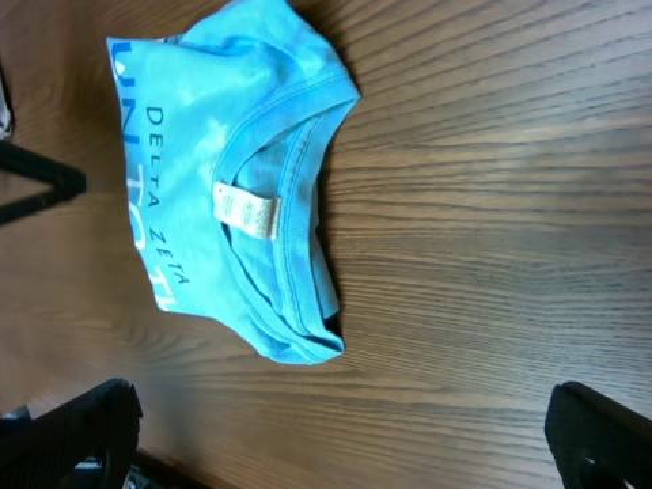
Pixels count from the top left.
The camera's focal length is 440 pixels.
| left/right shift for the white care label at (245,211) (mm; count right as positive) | -63 |
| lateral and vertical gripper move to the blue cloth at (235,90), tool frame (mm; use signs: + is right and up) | (-68, 44) |
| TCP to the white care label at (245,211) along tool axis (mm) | 193 |
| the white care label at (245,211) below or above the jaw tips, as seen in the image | above |
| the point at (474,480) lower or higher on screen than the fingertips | lower |
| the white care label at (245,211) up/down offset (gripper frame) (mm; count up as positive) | -28 |
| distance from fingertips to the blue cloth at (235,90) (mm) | 230 |
